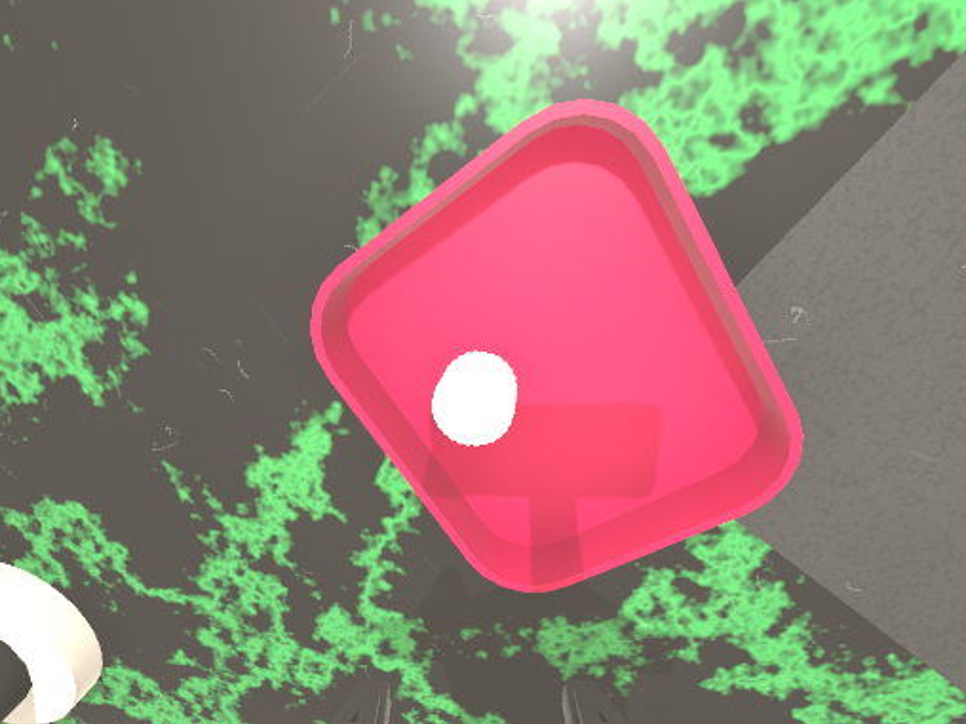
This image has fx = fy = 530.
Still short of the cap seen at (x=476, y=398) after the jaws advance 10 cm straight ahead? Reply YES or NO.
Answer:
NO
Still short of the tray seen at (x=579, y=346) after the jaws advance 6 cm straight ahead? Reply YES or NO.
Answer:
YES
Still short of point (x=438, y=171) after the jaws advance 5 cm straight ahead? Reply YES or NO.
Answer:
YES
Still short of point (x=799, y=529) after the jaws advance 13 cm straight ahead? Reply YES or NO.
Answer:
NO
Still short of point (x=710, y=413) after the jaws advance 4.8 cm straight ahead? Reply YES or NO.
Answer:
YES
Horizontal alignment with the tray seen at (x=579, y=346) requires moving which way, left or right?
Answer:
right
